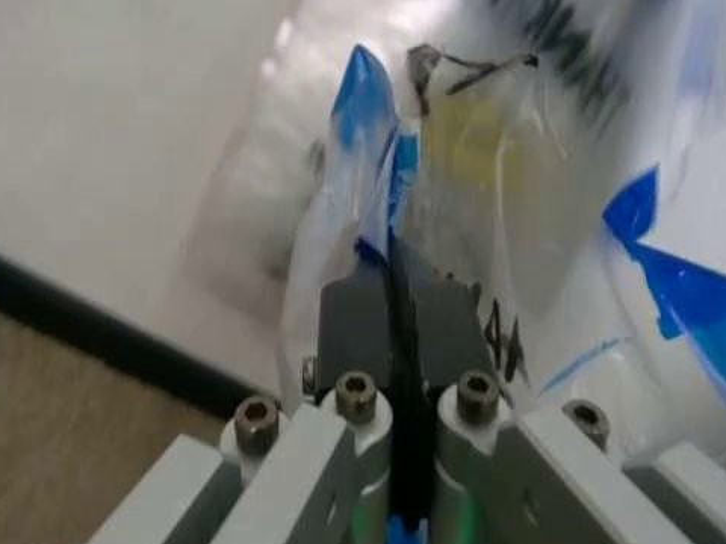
When the point at (52,160) and the point at (496,493) are compared by distance to the camera, the closer is the point at (496,493).
The actual distance between the point at (437,85) and the point at (6,360) is close to 0.421 metres.
Of the point at (6,360) and the point at (596,14), the shallower in depth is the point at (596,14).
The range from the camera to the point at (434,100) is 0.341 metres.
